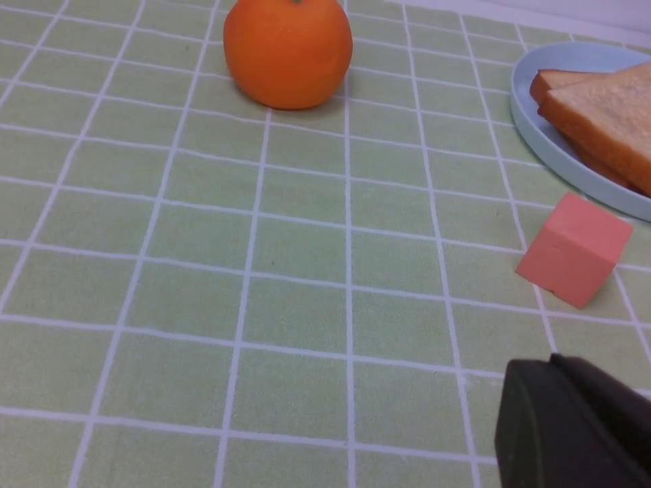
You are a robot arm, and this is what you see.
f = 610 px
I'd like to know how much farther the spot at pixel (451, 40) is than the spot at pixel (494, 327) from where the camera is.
19.1 centimetres
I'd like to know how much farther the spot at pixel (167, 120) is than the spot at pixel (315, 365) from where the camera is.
9.2 centimetres
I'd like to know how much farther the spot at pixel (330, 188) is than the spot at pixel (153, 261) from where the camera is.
5.9 centimetres
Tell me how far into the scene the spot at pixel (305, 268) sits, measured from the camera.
28.7 centimetres
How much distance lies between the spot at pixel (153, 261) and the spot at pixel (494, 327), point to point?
15.8 centimetres
